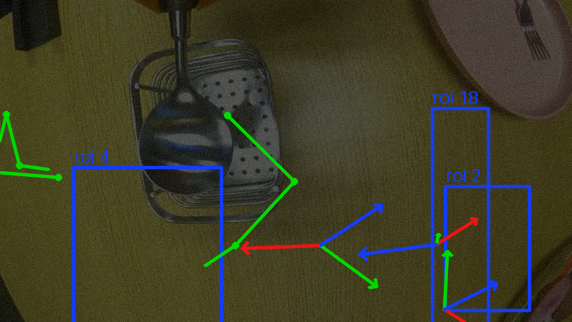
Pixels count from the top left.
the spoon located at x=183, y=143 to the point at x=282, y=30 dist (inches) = 6.6
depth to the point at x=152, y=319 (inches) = 12.3
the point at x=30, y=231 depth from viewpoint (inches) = 11.9
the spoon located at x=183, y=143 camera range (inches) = 5.1
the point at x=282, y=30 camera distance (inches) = 9.7
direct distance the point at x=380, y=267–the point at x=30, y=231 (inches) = 15.7
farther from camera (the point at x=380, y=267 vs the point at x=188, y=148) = point at x=380, y=267
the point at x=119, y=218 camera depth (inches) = 11.3
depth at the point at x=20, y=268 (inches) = 12.5
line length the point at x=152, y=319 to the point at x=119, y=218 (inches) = 5.9
